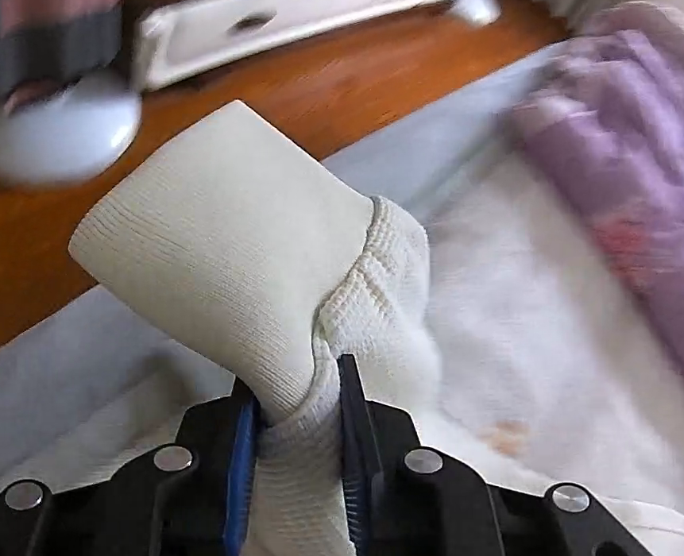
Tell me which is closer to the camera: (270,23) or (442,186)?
(442,186)

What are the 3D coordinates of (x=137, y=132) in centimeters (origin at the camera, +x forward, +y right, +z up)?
(92.8, -42.6, 30.4)

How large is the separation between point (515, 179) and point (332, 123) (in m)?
0.77

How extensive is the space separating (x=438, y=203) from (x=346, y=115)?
2.767 ft

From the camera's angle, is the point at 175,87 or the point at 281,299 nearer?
the point at 281,299

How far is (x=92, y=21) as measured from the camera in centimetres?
62.4

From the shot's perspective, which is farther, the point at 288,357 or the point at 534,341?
the point at 534,341

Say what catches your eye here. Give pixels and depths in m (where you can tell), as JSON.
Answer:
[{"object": "white fleecy cover", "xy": [519, 305], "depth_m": 0.393}, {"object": "ribbed cuff", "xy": [218, 225]}]

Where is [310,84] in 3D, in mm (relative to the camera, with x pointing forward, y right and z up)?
(1194, -76, 498)

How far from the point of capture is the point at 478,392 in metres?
0.34

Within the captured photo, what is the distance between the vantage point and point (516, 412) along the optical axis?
342 millimetres

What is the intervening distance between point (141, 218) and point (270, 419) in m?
0.06

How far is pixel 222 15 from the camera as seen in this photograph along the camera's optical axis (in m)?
0.83

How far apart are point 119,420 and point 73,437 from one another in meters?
0.03

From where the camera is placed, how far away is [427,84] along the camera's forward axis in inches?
55.19

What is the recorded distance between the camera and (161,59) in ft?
2.63

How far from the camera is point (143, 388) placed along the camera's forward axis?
25.8 cm

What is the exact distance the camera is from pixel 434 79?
4.705 feet
